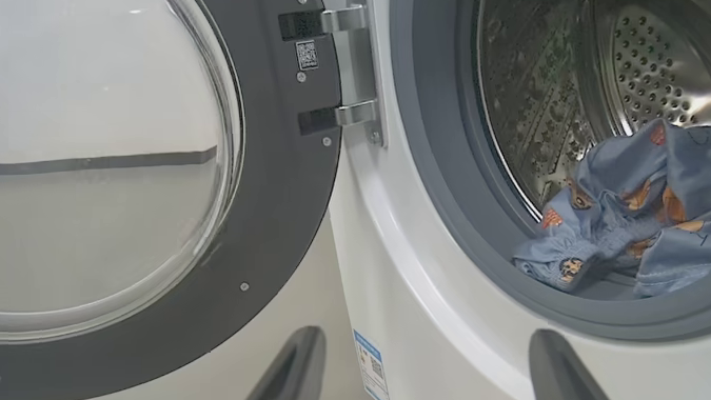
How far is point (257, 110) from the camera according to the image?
46.9 cm

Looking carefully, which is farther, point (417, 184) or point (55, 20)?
point (417, 184)

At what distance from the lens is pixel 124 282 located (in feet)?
1.577

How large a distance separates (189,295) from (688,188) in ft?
1.446

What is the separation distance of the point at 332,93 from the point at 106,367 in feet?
1.071

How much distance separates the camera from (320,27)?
0.470 metres

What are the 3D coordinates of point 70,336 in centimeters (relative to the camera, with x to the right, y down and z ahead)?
(-25.3, 12.1, 46.8)

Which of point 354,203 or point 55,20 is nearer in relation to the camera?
point 55,20

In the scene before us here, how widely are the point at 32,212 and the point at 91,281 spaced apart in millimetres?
73

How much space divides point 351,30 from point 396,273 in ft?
0.740

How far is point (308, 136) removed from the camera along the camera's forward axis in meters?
0.488

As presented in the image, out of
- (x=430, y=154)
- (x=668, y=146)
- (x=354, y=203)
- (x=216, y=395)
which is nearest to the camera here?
(x=668, y=146)

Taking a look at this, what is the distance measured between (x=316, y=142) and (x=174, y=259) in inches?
6.58

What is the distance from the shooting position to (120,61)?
42.9 centimetres

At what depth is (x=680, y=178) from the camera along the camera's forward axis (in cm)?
38.0

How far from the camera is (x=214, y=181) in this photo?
47.4cm

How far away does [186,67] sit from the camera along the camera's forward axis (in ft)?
1.458

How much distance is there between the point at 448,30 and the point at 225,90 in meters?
0.189

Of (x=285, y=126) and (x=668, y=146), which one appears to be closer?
(x=668, y=146)

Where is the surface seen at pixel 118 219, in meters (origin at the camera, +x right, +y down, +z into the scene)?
(-0.201, 0.019, 0.464)

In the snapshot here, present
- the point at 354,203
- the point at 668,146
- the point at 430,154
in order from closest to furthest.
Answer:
the point at 668,146 → the point at 430,154 → the point at 354,203

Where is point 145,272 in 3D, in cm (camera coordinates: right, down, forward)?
(-18.9, 6.7, 48.4)

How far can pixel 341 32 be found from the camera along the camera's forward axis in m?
0.476
